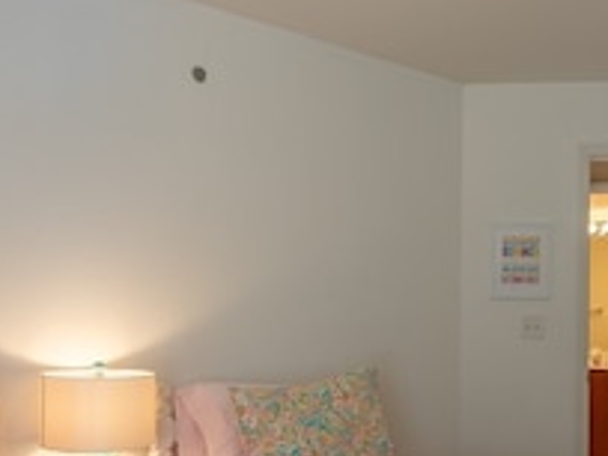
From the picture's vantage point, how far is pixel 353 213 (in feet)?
11.9

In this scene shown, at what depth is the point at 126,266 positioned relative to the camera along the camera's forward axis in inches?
117

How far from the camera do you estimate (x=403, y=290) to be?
3.76 meters

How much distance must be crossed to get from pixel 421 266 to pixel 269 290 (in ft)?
2.86

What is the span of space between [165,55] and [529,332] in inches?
82.4

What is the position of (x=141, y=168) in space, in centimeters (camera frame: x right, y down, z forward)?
(-57, -20, 304)

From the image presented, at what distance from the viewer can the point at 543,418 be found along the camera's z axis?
12.4 ft

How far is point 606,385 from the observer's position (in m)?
5.61

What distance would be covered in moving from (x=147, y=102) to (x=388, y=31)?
104cm

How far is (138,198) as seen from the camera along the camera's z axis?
3.02 m

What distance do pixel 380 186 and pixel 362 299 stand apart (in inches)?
20.9

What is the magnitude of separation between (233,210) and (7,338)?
1.00 m

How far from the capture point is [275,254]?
337 cm

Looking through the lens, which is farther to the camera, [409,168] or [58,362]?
[409,168]

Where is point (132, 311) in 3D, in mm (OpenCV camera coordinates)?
(-607, 312, 2960)

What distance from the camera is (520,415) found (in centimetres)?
381

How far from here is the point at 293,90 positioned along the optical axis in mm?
3500

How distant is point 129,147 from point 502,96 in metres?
1.94

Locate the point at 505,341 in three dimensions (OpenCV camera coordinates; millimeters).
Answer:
(999, 562, 3880)

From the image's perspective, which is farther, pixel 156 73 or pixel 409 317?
pixel 409 317

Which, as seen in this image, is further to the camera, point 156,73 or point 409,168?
point 409,168
